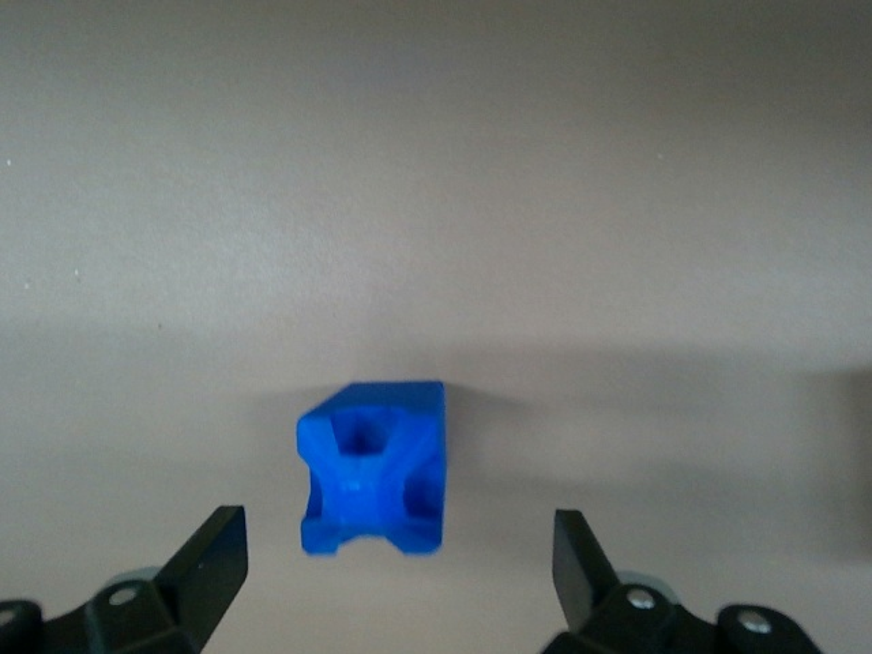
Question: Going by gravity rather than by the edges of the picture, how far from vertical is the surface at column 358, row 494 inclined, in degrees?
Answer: about 80 degrees

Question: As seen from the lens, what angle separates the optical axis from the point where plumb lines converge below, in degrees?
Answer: about 2 degrees

